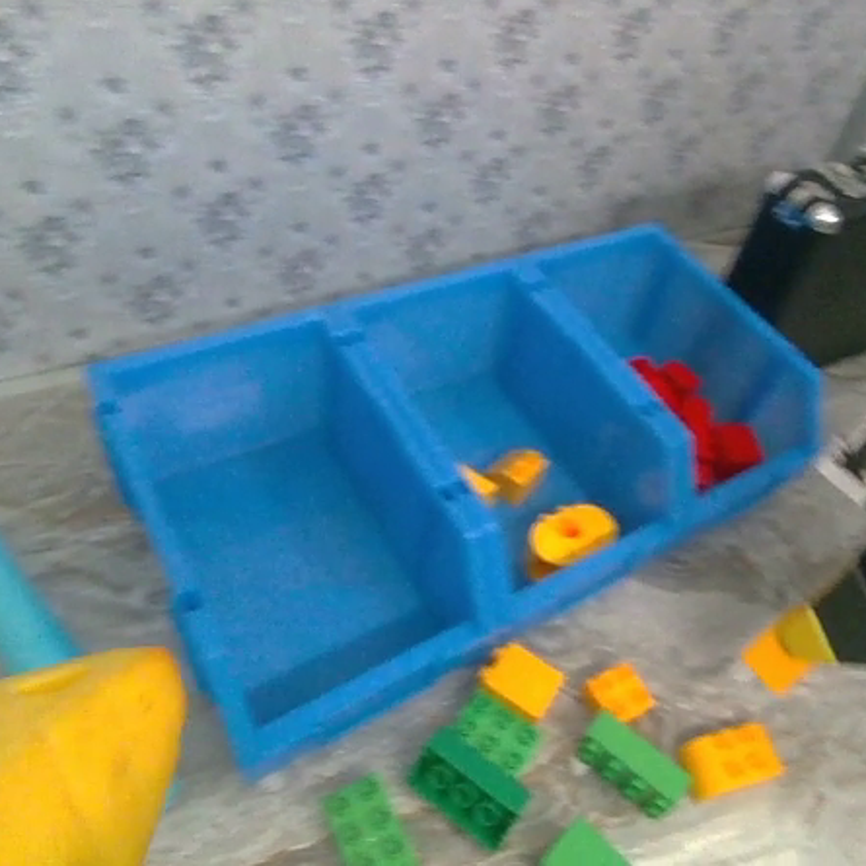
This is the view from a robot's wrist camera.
Q1. If I crop the image to keep only what lies right of the gripper, will the orange-yellow brick near 726,759 still be in the crop?
A. no
B. yes
A1. B. yes

Q2. If the robot finishes with the orange lego near 520,680 and moves on to the orange-yellow brick near 726,759, is its sideways motion in the image to the right or left?
A. left
B. right
A2. B. right

